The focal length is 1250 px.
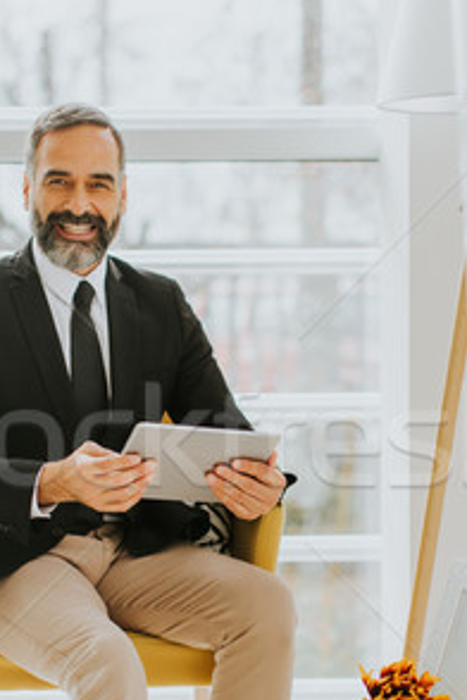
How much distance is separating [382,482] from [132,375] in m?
0.69

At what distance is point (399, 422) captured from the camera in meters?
2.56

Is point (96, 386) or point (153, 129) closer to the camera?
point (96, 386)

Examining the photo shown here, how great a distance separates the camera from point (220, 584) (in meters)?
2.08

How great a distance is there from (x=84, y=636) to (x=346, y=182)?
1.33 meters

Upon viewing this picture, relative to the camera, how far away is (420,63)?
1842 mm

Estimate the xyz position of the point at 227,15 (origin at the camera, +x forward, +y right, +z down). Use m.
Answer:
(2.84, -0.01, -0.74)

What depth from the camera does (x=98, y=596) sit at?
2.14 meters

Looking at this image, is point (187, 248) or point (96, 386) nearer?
point (96, 386)

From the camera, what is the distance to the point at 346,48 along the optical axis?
2.85 m

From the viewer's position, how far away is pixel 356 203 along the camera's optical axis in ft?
9.30

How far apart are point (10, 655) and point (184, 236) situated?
1.15 m

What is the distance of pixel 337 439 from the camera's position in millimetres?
2842

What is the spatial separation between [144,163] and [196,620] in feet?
3.77

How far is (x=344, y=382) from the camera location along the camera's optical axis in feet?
9.31

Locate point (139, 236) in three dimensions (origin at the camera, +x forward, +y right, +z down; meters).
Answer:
(2.83, -0.21, -0.25)

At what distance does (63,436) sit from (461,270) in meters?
0.82

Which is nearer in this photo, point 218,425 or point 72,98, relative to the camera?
point 218,425

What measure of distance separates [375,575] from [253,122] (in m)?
1.05

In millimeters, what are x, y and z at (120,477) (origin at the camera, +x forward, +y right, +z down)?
(1984, -180, 203)

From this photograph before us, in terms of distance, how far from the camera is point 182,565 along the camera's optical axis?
2.15 m
